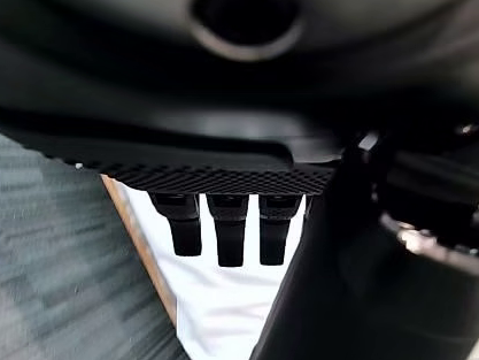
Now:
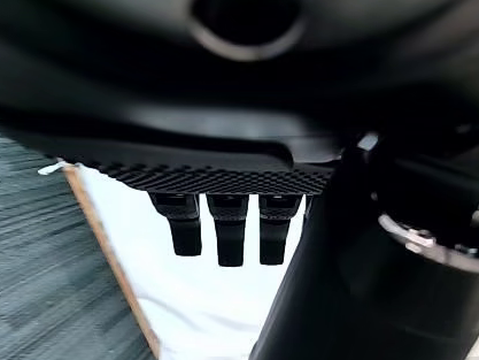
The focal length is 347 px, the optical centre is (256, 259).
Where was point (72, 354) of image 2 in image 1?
[96, 336]
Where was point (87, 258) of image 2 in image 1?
[108, 255]
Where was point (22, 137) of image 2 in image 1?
on the gripper
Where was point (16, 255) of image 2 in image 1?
[48, 246]
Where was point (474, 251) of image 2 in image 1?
on the gripper
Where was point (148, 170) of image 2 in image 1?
on the gripper
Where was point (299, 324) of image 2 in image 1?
on the gripper
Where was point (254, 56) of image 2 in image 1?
on the gripper
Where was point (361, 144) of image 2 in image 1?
on the gripper
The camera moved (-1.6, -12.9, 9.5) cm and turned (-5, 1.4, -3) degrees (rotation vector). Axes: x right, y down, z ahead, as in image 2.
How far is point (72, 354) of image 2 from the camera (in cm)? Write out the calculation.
Match in image 1: (96, 336)
Lens distortion: small
With the camera's turn undone = (96, 336) rotated by (5, -1.4, 3) degrees = (85, 297)
Disparity in y = 297 − 354 = -57 px
Pixels from centre = 297 − 259 = 38 px
Depth = (focal length × move down − pixels from centre × move ahead) / disparity = (347 × (-12.9) − 38 × 9.5) / (-57) = (-4476.3 − 361) / (-57) = -4837.3 / (-57) = 84.9 cm
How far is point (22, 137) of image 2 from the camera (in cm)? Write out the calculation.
Match in image 1: it moves with the camera, so can't triangulate
Estimated depth ≈ 6.0 cm
